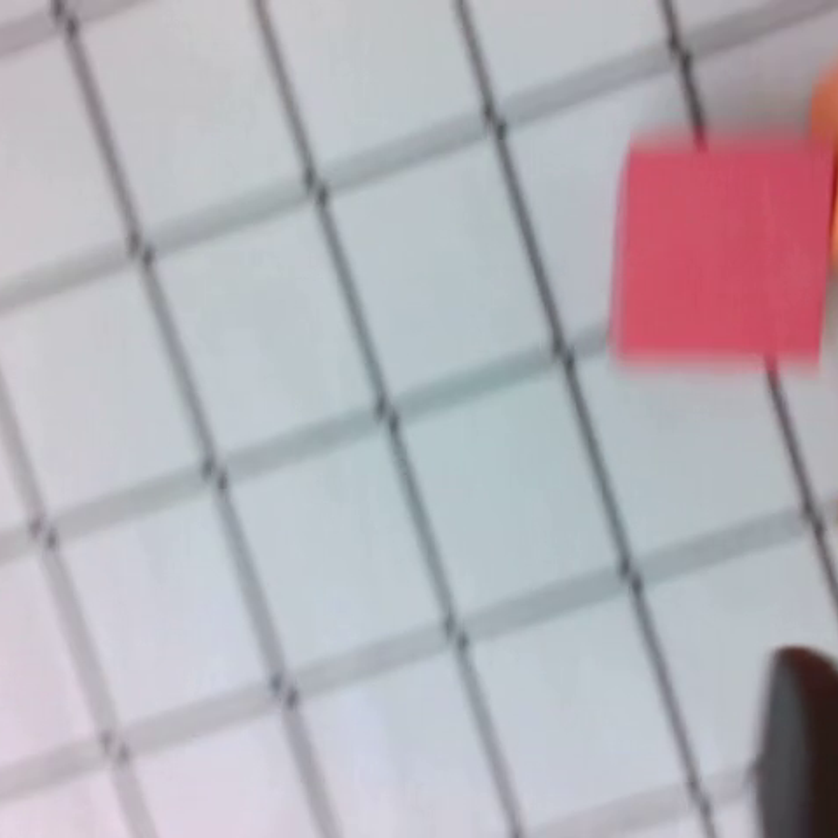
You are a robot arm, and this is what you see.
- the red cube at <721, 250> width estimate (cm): 4
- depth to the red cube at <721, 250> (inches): 7
